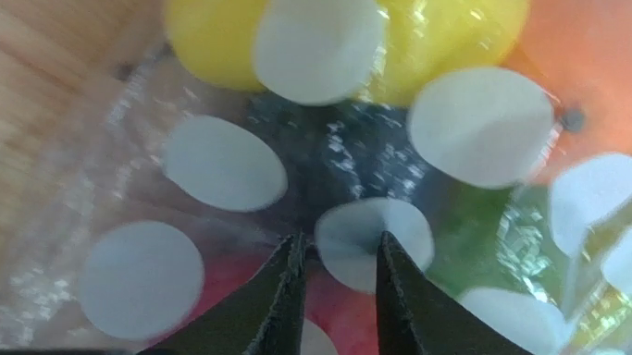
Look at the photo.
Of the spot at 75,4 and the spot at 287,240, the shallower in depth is the spot at 287,240.
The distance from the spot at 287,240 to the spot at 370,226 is 20 millimeters.
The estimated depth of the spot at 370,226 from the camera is 138 millimeters.
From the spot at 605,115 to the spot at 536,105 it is 25 millimeters.
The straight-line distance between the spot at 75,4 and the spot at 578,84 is 128 millimeters.
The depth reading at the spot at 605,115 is 146 millimeters.
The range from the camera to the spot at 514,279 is 154 millimeters.
